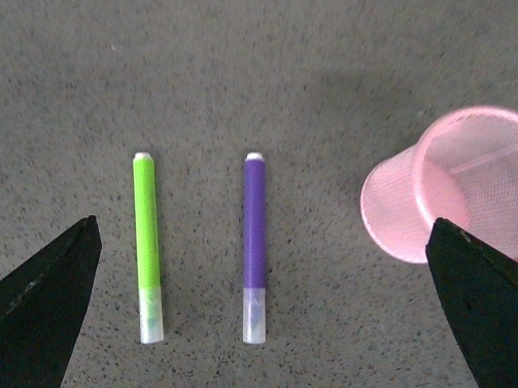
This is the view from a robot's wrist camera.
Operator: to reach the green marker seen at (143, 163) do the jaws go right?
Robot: no
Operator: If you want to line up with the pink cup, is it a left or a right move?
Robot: right
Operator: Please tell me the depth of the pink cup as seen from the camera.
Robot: That's 25.6 cm.
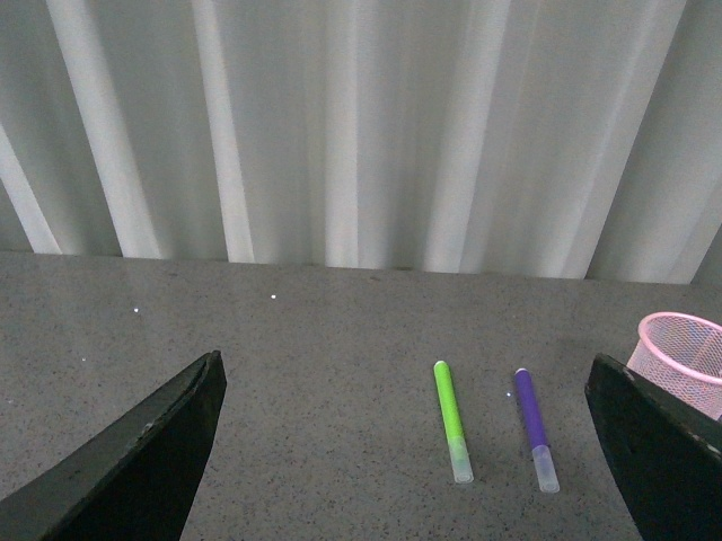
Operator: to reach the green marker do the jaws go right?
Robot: yes
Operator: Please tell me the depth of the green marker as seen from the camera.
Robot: That's 41.8 cm.
